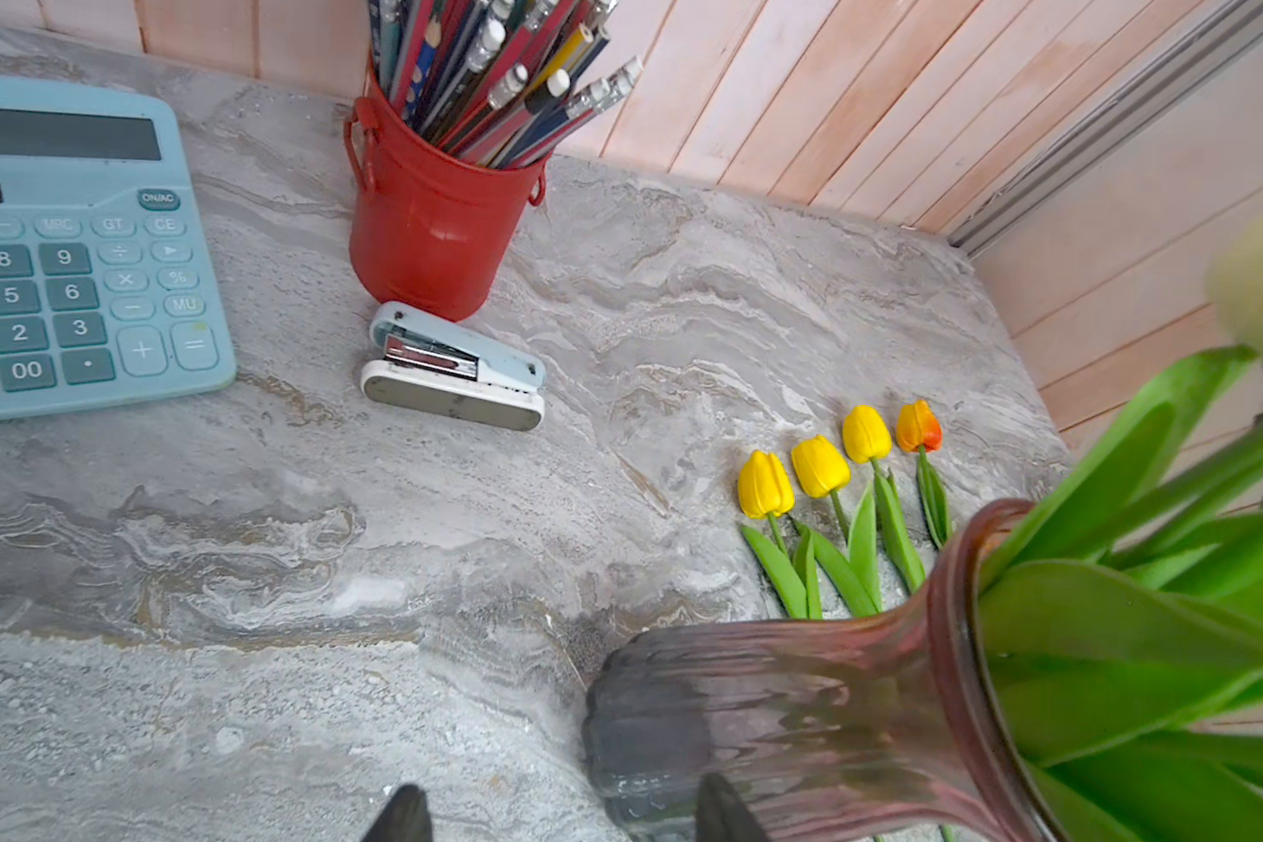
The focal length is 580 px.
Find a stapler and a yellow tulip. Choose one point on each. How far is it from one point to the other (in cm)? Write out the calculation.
Stapler: pixel (444, 369), depth ≈ 32.1 cm
Yellow tulip: pixel (761, 489), depth ≈ 39.4 cm
Difference across the image ≈ 21.0 cm
Depth difference = 39.4 - 32.1 = 7.3 cm
Total distance = √(difference across the image² + depth difference²) = √(21.0² + 7.3²) = 22.2 cm
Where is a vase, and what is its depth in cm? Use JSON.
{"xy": [848, 723], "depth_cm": 17.6}
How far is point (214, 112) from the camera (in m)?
0.351
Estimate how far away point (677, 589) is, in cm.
36.2
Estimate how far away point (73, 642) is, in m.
0.233
